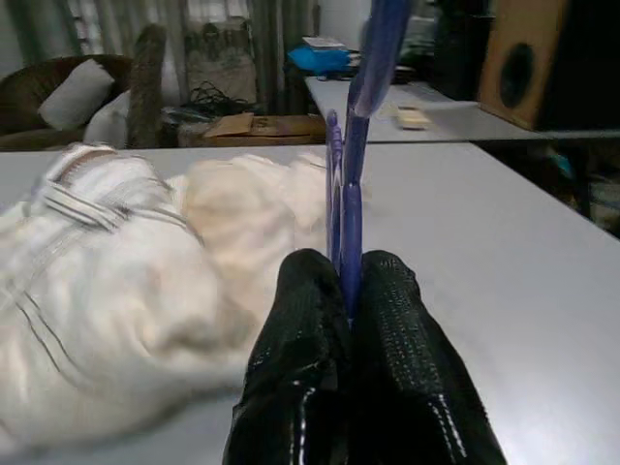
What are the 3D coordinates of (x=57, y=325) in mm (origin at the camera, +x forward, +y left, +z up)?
(189, 124, -47)

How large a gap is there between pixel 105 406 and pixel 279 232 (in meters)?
0.143

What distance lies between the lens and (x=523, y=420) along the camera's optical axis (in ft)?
0.684

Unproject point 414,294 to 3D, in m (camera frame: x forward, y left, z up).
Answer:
(0.075, -0.020, -0.013)

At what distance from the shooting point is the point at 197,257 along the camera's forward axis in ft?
0.662

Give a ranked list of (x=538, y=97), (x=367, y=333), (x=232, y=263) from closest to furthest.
1. (x=367, y=333)
2. (x=232, y=263)
3. (x=538, y=97)

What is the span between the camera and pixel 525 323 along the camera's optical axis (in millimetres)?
274

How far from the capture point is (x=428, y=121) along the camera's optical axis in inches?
30.69

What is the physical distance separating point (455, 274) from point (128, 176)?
25.9cm

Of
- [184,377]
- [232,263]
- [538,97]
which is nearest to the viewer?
[184,377]

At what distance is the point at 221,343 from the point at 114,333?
0.048 metres

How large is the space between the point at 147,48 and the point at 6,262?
1176 millimetres

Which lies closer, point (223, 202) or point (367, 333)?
point (367, 333)

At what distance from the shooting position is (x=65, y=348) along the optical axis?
0.183 m

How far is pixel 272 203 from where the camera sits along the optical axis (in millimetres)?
306

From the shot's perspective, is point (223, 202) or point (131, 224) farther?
point (223, 202)

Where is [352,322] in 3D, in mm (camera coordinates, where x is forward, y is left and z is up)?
(78, -8, -19)

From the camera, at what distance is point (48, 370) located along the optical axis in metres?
0.183

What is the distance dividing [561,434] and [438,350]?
198 millimetres

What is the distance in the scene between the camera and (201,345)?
7.07 inches

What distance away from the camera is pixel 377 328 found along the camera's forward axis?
0.221 ft

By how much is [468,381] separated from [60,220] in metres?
0.236

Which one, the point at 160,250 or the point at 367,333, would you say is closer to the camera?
the point at 367,333
